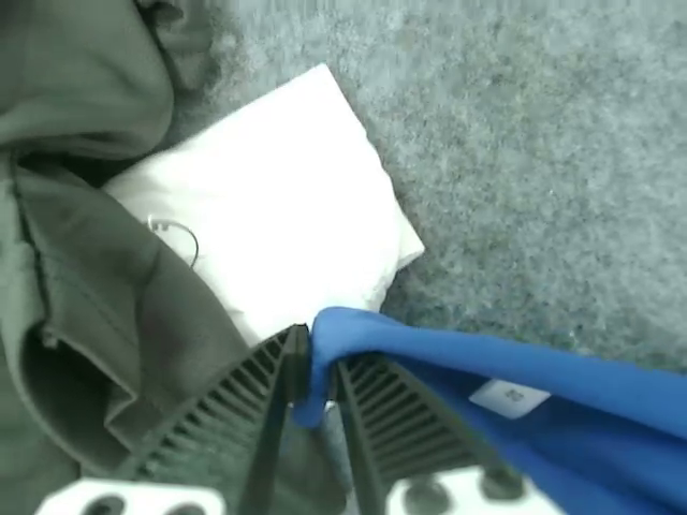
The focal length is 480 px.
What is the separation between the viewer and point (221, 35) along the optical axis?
164mm

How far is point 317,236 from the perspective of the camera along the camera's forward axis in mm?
144

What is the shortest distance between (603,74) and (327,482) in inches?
6.31

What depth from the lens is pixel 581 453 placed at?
0.132m

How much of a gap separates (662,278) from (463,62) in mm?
97

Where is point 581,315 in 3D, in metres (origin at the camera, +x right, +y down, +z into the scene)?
(0.077, 0.018, 0.157)

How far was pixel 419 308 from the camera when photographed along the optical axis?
0.514ft

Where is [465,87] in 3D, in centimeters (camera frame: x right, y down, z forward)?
(4.2, -5.8, 16.4)

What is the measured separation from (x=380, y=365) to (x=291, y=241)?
0.052m

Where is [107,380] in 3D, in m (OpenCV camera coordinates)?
(-0.053, 0.028, 0.110)

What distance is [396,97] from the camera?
164mm

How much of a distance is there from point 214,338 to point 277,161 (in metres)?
0.056

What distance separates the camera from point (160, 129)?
0.139m

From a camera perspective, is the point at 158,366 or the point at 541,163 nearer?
the point at 158,366

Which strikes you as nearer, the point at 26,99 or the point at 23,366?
the point at 23,366

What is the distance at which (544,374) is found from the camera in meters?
0.120

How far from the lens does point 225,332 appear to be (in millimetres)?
132

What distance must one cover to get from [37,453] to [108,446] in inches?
0.56

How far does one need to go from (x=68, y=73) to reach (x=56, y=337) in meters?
0.078

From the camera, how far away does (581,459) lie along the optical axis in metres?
0.133

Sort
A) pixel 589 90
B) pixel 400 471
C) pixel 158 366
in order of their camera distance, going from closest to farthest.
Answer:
pixel 400 471 < pixel 158 366 < pixel 589 90

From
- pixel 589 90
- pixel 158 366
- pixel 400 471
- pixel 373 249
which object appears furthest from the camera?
pixel 589 90

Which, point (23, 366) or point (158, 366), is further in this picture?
point (158, 366)
